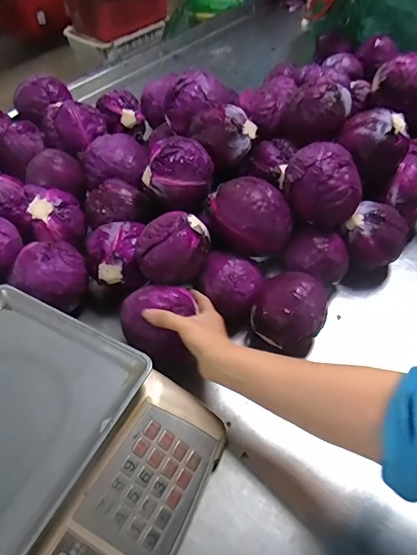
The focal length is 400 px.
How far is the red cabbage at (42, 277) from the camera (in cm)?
58.6
